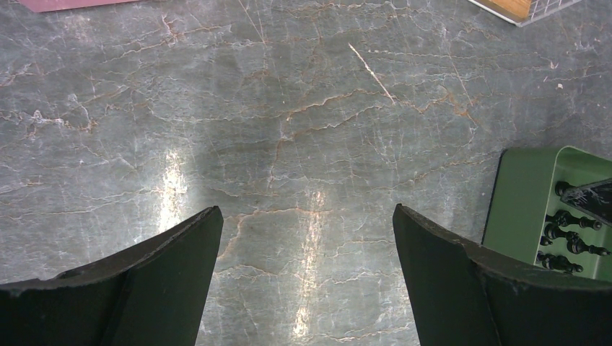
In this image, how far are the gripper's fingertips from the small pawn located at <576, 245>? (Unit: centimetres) 37.4 cm.
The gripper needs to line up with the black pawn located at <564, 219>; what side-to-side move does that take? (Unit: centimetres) 28.7 cm to the right.
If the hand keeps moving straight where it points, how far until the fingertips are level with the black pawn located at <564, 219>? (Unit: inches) 3.9 in.
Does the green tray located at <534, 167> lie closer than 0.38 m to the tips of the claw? Yes.
